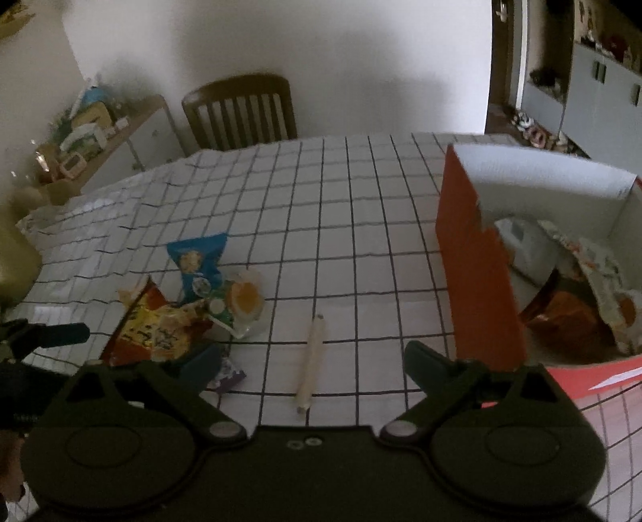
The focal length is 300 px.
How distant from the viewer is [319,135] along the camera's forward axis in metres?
1.091

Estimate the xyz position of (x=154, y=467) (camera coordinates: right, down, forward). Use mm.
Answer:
(-29, 35, 40)

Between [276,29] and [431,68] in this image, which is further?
[431,68]

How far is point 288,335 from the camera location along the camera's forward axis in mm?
261

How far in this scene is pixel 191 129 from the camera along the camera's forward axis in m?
1.042

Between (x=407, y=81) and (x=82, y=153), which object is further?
(x=407, y=81)

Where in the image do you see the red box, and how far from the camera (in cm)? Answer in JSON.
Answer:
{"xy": [477, 273], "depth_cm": 18.3}

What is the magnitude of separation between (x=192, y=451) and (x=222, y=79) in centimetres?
116.1

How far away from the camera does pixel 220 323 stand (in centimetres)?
24.2

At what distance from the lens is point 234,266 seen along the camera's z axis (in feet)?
1.061

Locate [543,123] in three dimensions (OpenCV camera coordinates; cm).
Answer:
(194.5, -128.6, 173.9)

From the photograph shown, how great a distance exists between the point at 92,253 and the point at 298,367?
1.288 ft

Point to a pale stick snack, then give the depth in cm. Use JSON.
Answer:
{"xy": [313, 357], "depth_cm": 24.1}

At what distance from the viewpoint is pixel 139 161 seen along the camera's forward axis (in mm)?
815

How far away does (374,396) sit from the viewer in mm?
215

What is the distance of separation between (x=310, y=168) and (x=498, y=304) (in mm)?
346

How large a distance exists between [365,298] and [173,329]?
172 millimetres

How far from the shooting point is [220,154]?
503 millimetres

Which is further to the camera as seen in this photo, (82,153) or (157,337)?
(82,153)
